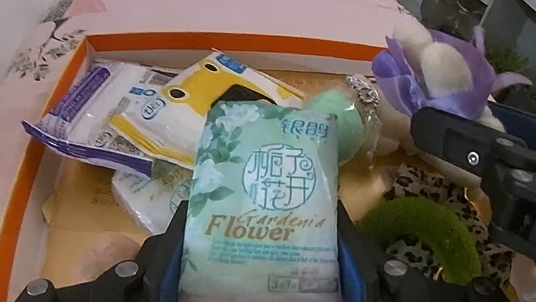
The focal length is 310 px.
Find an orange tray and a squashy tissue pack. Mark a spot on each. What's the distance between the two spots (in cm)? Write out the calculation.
Orange tray: pixel (10, 209), depth ≈ 10.6 cm
Squashy tissue pack: pixel (266, 205), depth ≈ 9.7 cm
Difference in the image plane ≈ 11.8 cm
Depth difference = 10.6 − 9.7 = 0.9 cm
Distance = √(difference in the image plane² + depth difference²) = √(11.8² + 0.9²) = 11.8 cm
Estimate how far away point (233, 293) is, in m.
0.08
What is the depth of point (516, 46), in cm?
115.7
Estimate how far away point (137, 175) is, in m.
0.14
